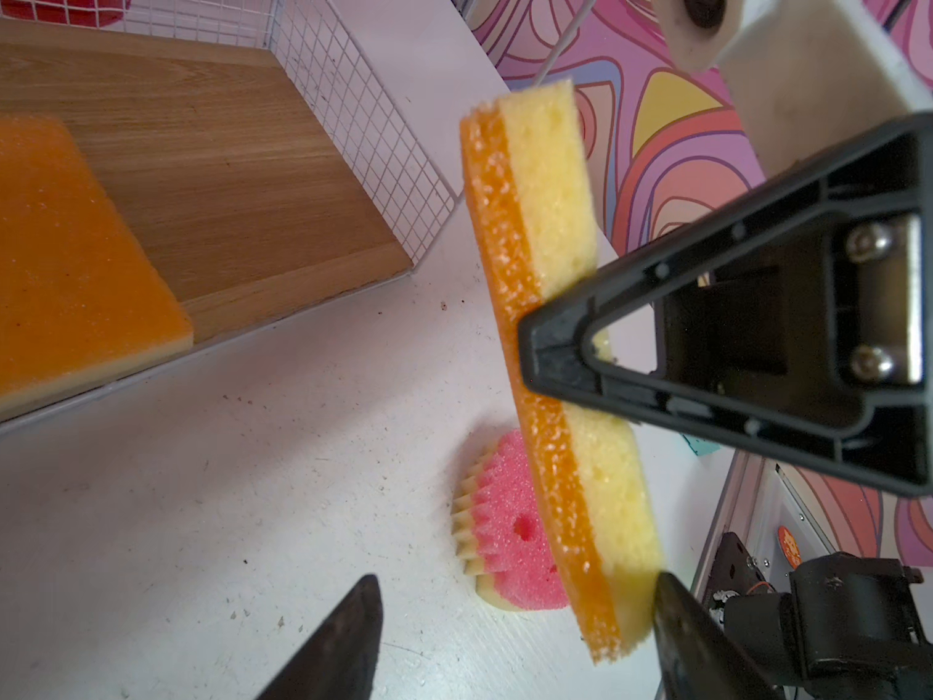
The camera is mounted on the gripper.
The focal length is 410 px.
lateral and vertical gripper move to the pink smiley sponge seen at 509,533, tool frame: 0.1 inches to the left, then 4.2 inches down.
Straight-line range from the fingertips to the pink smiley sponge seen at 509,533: 6.2 inches.
